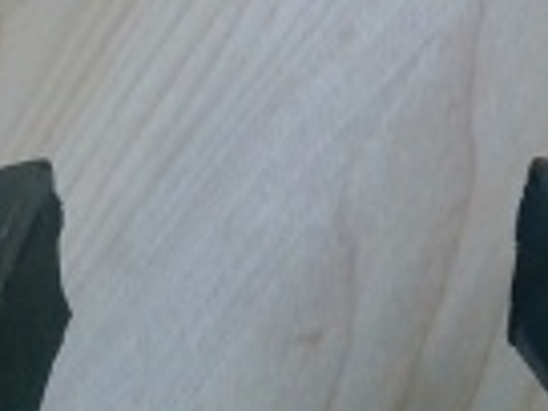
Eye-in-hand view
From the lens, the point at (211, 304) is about 7 in away.
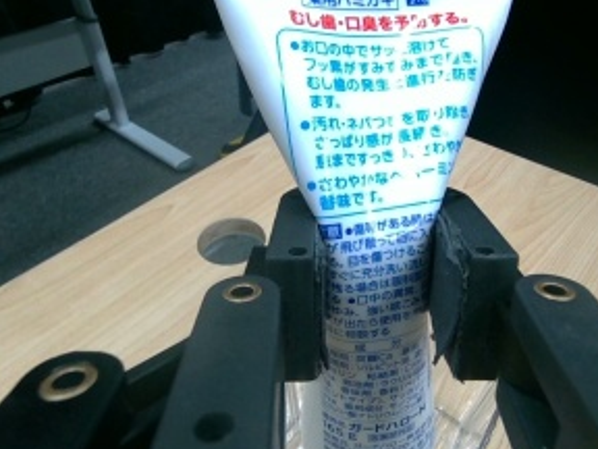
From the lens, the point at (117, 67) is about 83 in away.
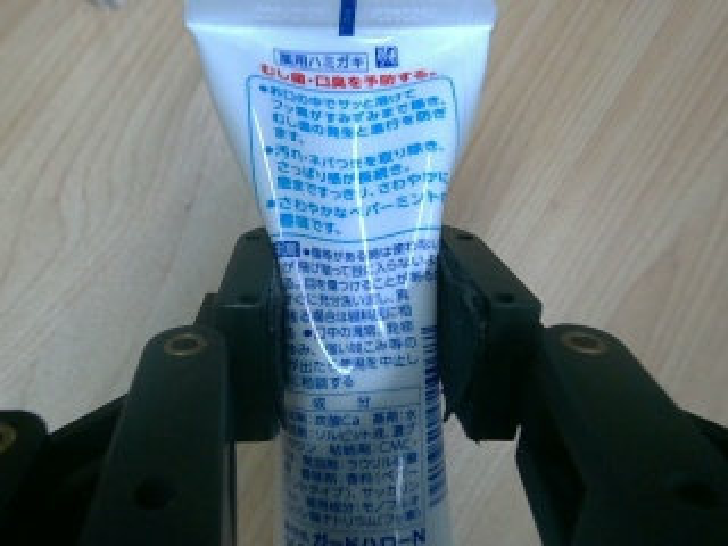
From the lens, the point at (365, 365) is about 4 in away.
